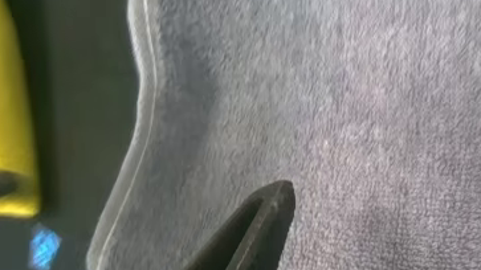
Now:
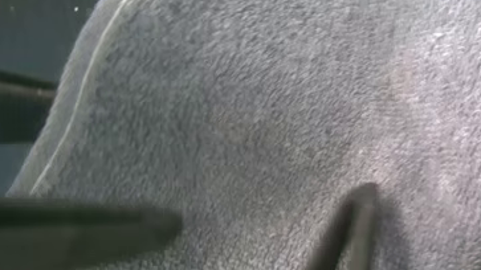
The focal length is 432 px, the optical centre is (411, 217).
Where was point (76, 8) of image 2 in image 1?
out of view
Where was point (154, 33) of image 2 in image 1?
out of view
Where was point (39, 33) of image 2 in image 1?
out of view
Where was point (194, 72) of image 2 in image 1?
out of view
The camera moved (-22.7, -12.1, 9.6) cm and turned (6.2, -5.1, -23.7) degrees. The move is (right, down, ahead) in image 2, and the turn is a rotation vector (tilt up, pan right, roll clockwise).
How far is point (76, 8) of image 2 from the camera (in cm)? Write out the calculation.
In image 1: out of view, so can't triangulate
Depth by eye ≈ 35.4 cm
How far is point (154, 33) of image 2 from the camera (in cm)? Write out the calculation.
In image 1: out of view, so can't triangulate
Depth by eye ≈ 13.3 cm
